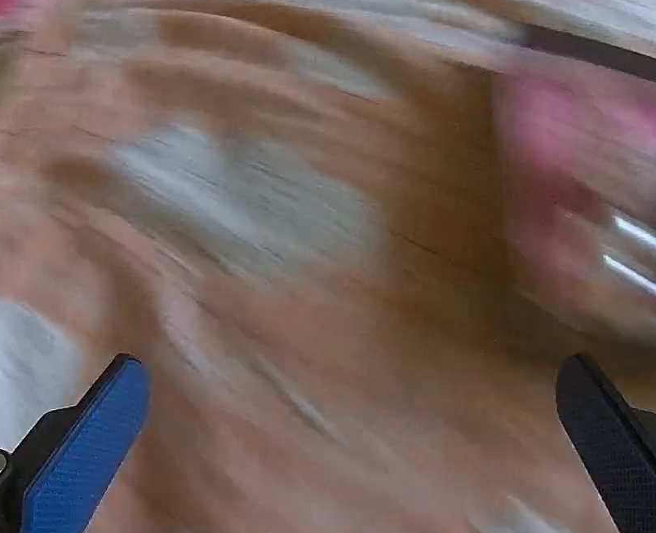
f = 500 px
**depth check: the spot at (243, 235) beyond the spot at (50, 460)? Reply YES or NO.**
YES

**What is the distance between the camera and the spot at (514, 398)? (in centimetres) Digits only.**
17.6

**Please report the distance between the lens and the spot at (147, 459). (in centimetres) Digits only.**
16.5

